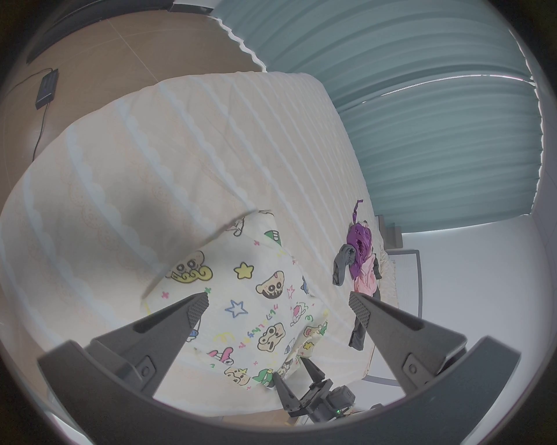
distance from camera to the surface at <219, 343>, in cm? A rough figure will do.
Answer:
14 cm from the camera.
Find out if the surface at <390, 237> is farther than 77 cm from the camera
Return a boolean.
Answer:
True
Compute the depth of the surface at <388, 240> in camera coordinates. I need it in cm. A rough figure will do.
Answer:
About 174 cm.
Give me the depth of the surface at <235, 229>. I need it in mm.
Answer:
Around 180 mm.
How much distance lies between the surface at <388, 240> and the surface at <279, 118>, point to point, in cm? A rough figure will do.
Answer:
About 211 cm apart.
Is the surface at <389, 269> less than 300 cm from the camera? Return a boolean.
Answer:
True
